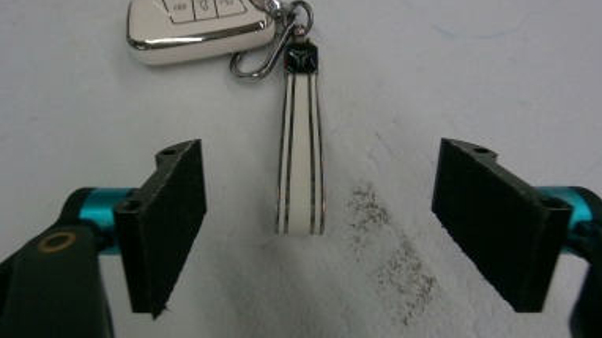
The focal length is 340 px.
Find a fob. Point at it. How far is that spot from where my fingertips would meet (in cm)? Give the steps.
Where the fingertips would meet: pixel (310, 168), depth ≈ 11.2 cm
Fob: pixel (191, 26), depth ≈ 15.2 cm
Forward = object depth − fingertip depth = 15.2 − 11.2 = 4.0 cm
Right of the fingertips ≈ -5.0 cm
Down from the fingertips ≈ -6.1 cm
Distance = √(forward² + right² + down²) = √(4.0² + (-5.0)² + (-6.1)²) = 8.8 cm
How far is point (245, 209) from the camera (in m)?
0.140
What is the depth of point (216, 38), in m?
0.153
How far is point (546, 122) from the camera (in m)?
0.157
